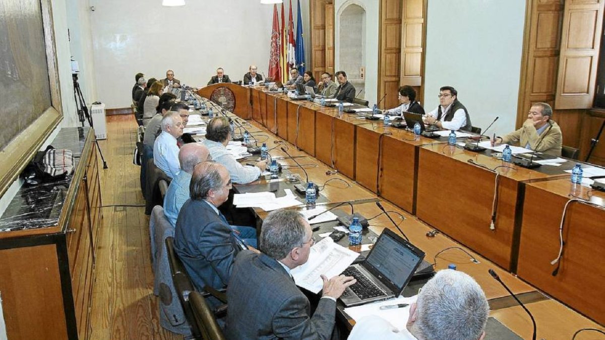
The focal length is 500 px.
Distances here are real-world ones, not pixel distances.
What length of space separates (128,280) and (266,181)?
49.8 inches

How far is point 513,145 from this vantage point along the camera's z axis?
462 centimetres

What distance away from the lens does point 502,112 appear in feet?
21.7

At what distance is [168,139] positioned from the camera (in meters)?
4.30

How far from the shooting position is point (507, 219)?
11.3 ft

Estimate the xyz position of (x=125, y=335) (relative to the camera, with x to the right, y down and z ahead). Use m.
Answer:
(-1.05, 0.98, 2.99)

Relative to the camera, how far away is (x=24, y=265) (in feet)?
7.39

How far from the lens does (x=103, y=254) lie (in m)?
4.20

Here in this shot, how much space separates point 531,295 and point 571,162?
7.53 feet

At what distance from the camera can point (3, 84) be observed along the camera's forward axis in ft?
8.99

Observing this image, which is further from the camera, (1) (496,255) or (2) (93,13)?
(2) (93,13)

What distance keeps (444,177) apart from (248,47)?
33.2 ft

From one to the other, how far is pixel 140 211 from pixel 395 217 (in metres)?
3.25

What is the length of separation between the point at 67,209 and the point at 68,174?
75 cm

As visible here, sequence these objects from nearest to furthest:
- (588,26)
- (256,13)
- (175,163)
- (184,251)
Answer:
(184,251), (175,163), (588,26), (256,13)

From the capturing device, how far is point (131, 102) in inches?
496

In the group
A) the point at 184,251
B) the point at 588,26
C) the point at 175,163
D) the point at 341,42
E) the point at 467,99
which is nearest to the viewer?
the point at 184,251

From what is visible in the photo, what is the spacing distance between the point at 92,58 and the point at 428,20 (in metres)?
7.76

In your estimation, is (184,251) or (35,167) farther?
(35,167)

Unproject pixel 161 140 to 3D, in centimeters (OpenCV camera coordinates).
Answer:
(-120, -25, 429)

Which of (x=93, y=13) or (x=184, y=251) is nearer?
(x=184, y=251)

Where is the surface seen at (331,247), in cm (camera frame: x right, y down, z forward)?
(14, 37, 243)

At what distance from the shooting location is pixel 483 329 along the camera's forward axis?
135 cm
